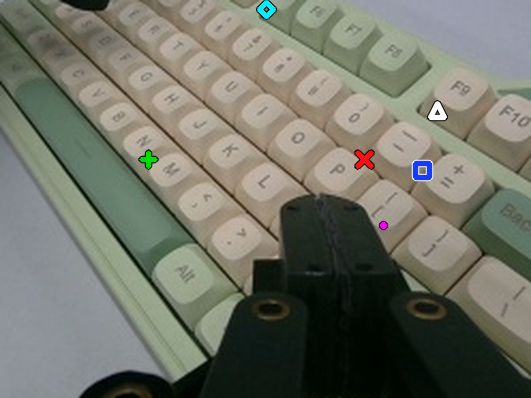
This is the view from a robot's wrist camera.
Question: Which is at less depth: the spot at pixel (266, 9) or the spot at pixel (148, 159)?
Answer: the spot at pixel (148, 159)

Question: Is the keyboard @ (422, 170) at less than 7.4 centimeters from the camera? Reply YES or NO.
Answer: NO

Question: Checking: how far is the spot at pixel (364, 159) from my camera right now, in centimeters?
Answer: 15.1 centimeters

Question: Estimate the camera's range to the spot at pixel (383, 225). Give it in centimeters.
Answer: 13.3 centimeters

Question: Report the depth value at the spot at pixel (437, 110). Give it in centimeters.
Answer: 14.9 centimeters

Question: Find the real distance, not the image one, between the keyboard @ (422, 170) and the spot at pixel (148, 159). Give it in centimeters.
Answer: 9.2 centimeters

